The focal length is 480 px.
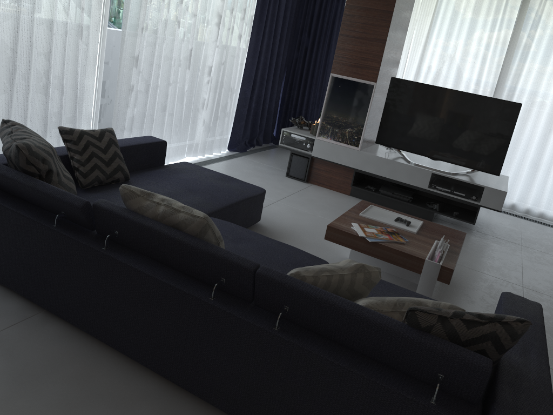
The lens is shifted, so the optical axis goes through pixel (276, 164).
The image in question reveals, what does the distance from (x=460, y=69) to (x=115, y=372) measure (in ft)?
17.0

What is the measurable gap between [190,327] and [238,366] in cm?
23

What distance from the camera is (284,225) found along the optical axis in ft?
12.7

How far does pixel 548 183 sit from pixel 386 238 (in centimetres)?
353

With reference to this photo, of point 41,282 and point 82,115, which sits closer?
point 41,282

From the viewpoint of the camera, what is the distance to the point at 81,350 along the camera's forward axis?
2035 millimetres

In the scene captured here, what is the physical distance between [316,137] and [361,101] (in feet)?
2.00

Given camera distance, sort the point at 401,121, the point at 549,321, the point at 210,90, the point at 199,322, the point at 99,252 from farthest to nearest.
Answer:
the point at 210,90
the point at 401,121
the point at 549,321
the point at 99,252
the point at 199,322

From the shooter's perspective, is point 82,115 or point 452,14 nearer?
point 82,115

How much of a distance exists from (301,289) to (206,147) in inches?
153

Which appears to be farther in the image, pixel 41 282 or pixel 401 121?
pixel 401 121

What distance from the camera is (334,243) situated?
3.70 meters

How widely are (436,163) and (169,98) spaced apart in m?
2.81

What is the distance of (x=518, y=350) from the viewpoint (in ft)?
5.64

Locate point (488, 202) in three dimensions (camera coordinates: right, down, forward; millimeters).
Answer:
(1957, 351, 4404)

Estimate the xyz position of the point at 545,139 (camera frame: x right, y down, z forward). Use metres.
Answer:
(3.06, -0.29, 5.44)

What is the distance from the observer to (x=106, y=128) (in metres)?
3.19

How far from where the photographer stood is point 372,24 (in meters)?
4.70

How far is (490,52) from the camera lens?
18.5ft

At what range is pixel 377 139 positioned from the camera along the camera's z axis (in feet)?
16.4

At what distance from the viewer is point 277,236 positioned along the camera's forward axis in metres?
3.63

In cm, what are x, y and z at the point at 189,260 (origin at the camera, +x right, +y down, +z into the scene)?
(-34, 38, 188)

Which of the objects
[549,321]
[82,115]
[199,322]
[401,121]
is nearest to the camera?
[199,322]
